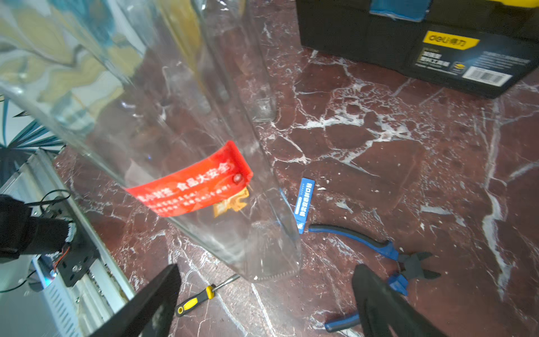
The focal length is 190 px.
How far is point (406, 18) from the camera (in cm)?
24.3
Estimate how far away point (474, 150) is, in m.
0.266
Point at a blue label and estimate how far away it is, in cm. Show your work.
Location: (307, 184)
Edge pixels: (297, 226), (308, 179)
Size in the image = sqrt((308 - 297)**2 + (226 - 179)**2) = 48 px
Physical size ~ 7.2 cm
Depth = focal length * physical size / size in the image = 190 * 7.2 / 48 = 28.5 cm
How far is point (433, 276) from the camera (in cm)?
22.1
